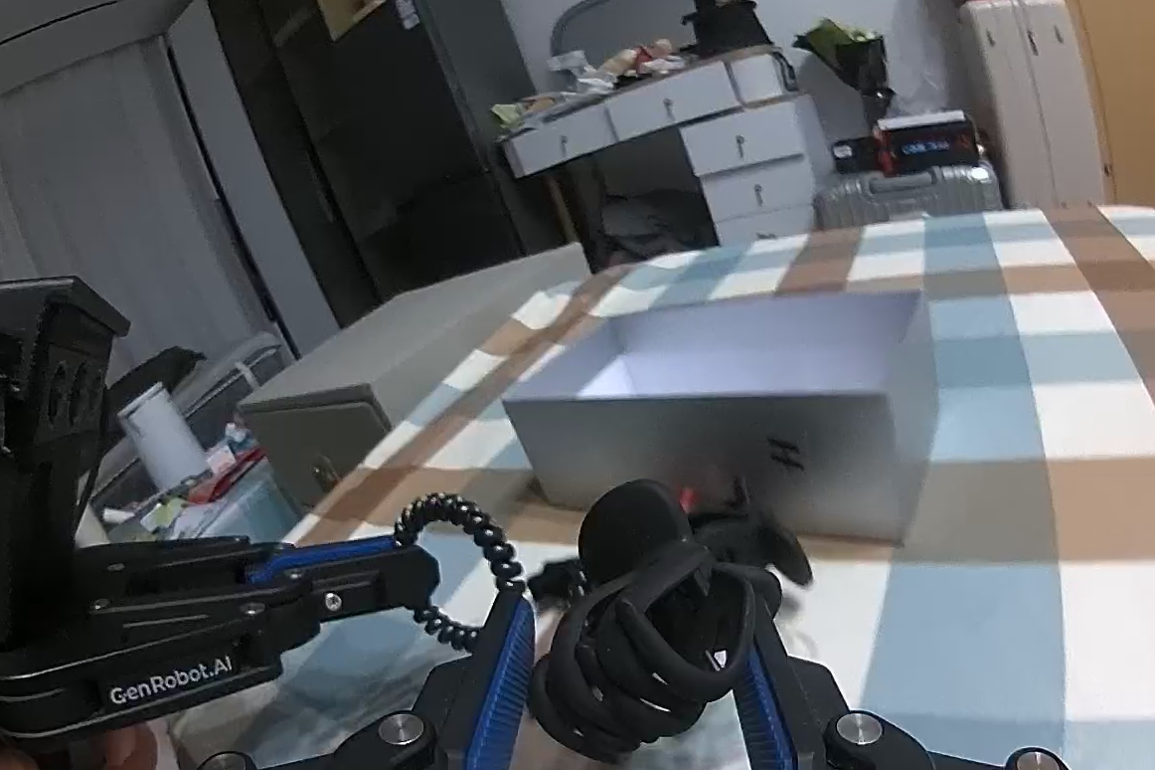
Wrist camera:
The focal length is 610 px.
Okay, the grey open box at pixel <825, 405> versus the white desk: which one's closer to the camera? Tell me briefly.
Should be the grey open box.
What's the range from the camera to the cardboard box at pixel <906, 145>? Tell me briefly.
I'd estimate 1185 millimeters.
